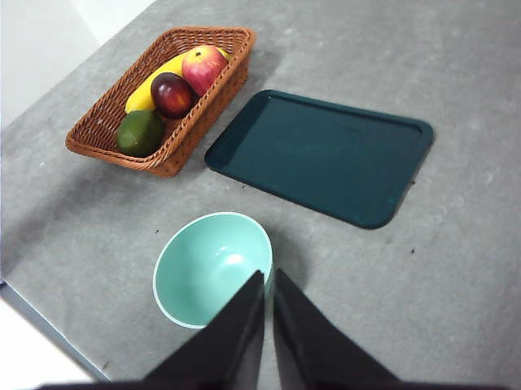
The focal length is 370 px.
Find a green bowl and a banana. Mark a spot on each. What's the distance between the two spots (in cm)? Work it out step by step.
Green bowl: pixel (210, 257), depth ≈ 40.6 cm
Banana: pixel (140, 101), depth ≈ 56.8 cm
Offset across the image ≈ 25.2 cm
Depth offset = 56.8 - 40.6 = 16.2 cm
Total distance = √(offset across the image² + depth offset²) = √(25.2² + 16.2²) = 30.0 cm
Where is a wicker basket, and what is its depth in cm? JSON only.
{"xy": [91, 138], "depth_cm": 56.1}
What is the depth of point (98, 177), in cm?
56.1
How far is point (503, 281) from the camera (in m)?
0.327
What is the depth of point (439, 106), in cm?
46.6
